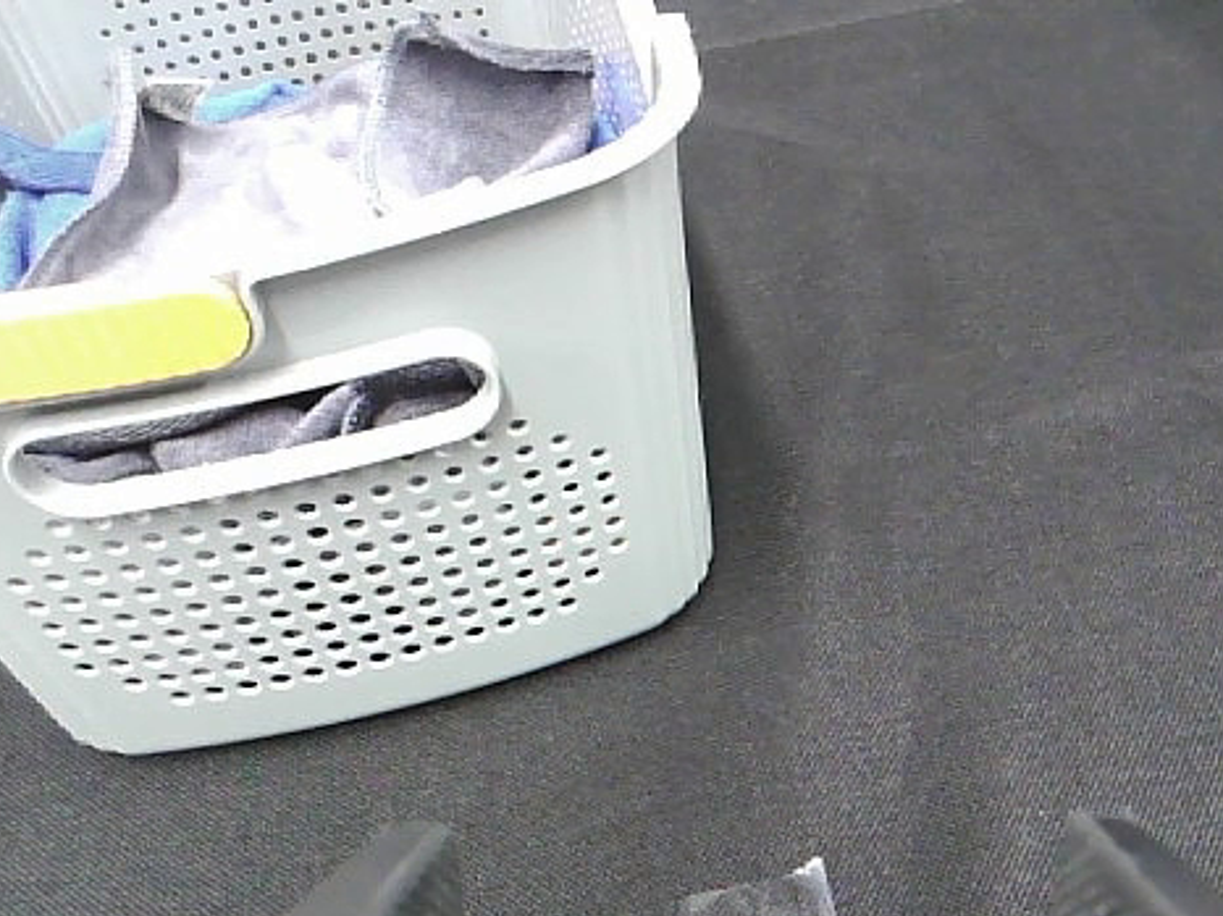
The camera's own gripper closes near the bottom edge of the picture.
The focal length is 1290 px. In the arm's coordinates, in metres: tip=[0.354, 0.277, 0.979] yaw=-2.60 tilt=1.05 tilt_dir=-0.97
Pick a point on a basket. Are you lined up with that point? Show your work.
Basket: at (389, 555)
Going straight down, the gripper lands: below the image
Offset right in the image ≈ -0.115 m
Offset up in the image ≈ 0.189 m
Image right, in the arm's axes = (cos(yaw), sin(yaw)) = (cos(-2.60), sin(-2.60)) = (-0.857, -0.516)
Image up, in the arm's axes = (-sin(yaw), cos(yaw)) = (0.516, -0.857)
Move = offset right × image right + offset up × image up = -0.115 × (-0.857, -0.516) + 0.189 × (0.516, -0.857) = (0.196, -0.103) m
New position = tip + move = (0.354, 0.277) + (0.196, -0.103) = (0.550, 0.174) m
Distance to move = √(0.196² + (-0.103)²) = 0.221 m
Lined up (within 0.02 m)? 0.221 ≥ 0.02, so no
